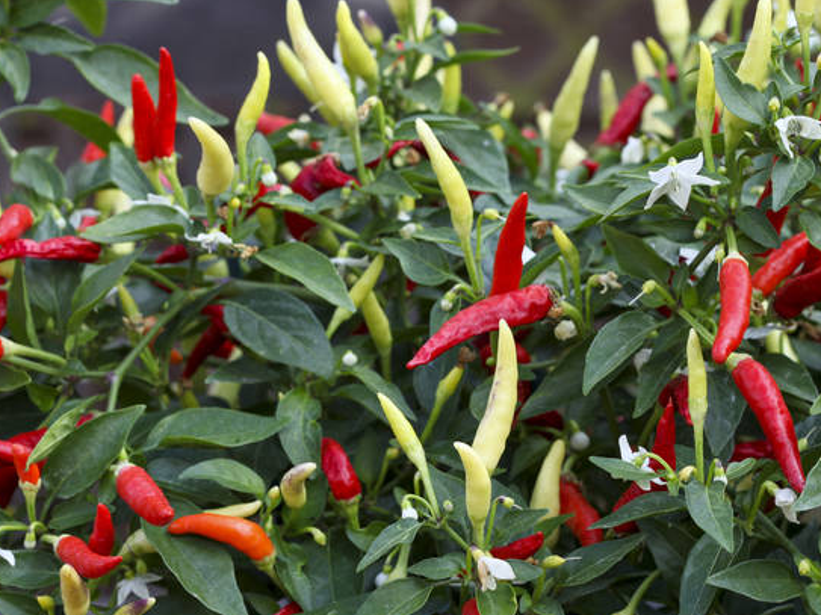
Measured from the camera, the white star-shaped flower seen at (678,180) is 507 millimeters away.
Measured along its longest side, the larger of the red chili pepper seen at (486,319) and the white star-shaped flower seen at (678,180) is the red chili pepper.
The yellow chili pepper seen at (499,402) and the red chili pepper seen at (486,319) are 49 millimeters apart.
